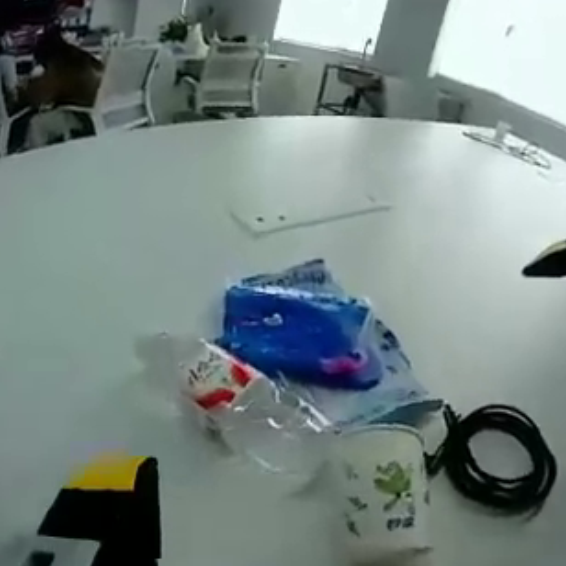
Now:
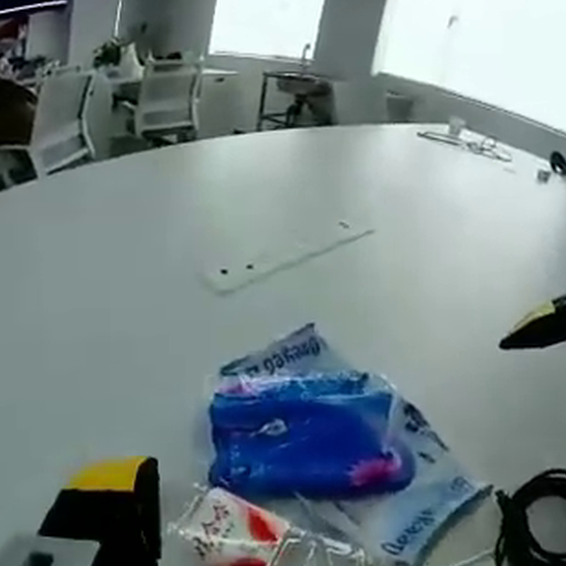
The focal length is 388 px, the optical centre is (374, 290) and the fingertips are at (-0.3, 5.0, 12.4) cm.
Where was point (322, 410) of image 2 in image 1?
[313, 312]
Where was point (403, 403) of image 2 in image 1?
[382, 326]
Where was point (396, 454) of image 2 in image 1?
[363, 355]
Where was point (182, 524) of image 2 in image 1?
[185, 360]
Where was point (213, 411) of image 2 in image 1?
[228, 299]
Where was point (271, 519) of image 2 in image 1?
[249, 370]
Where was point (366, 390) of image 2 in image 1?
[351, 306]
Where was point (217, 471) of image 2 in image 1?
[221, 342]
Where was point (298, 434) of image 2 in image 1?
[290, 328]
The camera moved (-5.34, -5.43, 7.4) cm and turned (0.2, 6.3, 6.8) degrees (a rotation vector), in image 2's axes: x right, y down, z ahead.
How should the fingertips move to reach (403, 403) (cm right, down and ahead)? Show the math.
Match in image 1: (382, 326)
Lens distortion: small
Corrected for the turn = (382, 326) rotated by (-0.2, -6.3, -6.8) degrees = (344, 329)
Shift in y = 329 − 403 = -74 px
Pixels from centre = 329 − 290 = 39 px
Depth = (focal length × move down − pixels from centre × move ahead) ÷ shift = (388 × (-5.43) − 39 × 7.4) ÷ (-74) = (-2106.84 − 288.6) ÷ (-74) = -2395.44 ÷ (-74) = 32.4 cm
Right of the camera ≈ 2.5 cm
Down from the camera ≈ 9.8 cm
Offset = (right, down, depth) − fingertips = (2.5, 9.8, 32.4) − (-0.3, 5.0, 12.4) = (2.8, 4.8, 20.0) cm
Is that point where the fingertips would close? no
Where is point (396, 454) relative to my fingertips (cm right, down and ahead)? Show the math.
Match in image 1: (363, 355)
Lens distortion: too large to triangulate
Estimated depth ≈ 25.6 cm
Right of the camera ≈ 1.5 cm
Down from the camera ≈ 11.6 cm
Offset = (right, down, depth) − fingertips = (1.5, 11.6, 25.6) − (-0.3, 5.0, 12.4) = (1.8, 6.6, 13.2) cm
Is that point where the fingertips would close? no
